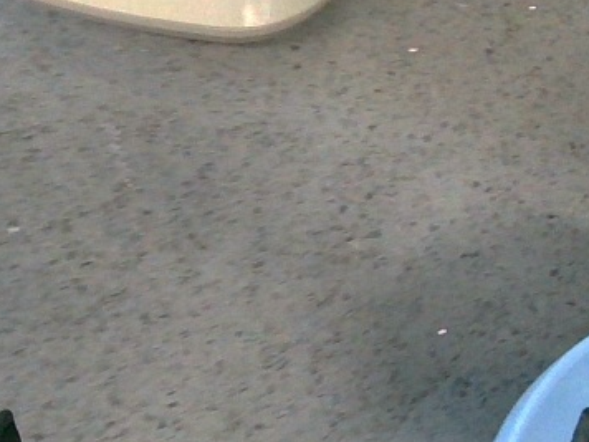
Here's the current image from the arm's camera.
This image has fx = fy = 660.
The surface at (354, 222) is how far from the camera, in meters? Return JSON.
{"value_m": 0.244}

distance from camera to the surface at (184, 181), in meters? Return JSON.
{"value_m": 0.243}

Need depth of the surface at (151, 216) from the camera. Report lengths in meters. Return JSON.
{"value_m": 0.237}

